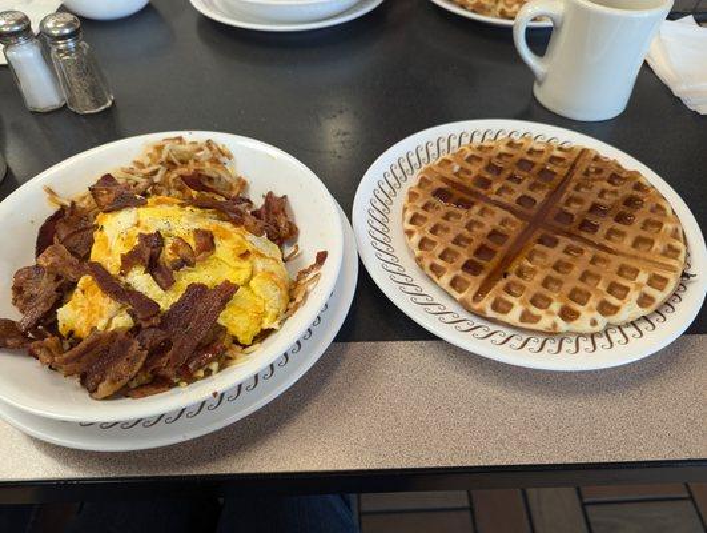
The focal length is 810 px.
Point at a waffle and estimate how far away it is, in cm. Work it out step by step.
Pixel: (545, 236)
Edge pixels: (404, 207), (683, 265)
Size in the image = √((683 − 404)² + (265 − 207)²) = 285 px
Physical size ≈ 19.3 cm
Distance = focal length × physical size / size in the image = 810 × 19.3 / 285 = 54.9 cm
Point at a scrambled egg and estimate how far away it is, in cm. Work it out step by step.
Pixel: (212, 271)
Edge pixels: (84, 276), (286, 273)
Size in the image = √((286 − 84)² + (276 − 273)²) = 202 px
Physical size ≈ 12.3 cm
Distance = focal length × physical size / size in the image = 810 × 12.3 / 202 = 49.3 cm
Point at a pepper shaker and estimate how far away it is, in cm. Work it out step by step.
Pixel: (75, 64)
Edge pixels: (52, 13), (96, 112)
Size in the image = √((96 − 52)² + (112 − 13)²) = 108 px
Physical size ≈ 8.9 cm
Distance = focal length × physical size / size in the image = 810 × 8.9 / 108 = 66.8 cm
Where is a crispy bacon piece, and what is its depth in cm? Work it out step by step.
Pixel: (191, 324)
Edge pixels: (156, 372), (224, 281)
Size in the image = √((224 − 156)² + (372 − 281)²) = 114 px
Physical size ≈ 6.5 cm
Distance = focal length × physical size / size in the image = 810 × 6.5 / 114 = 46.2 cm
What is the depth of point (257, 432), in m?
0.476
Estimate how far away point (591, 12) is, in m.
0.615
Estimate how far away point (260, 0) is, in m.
0.755
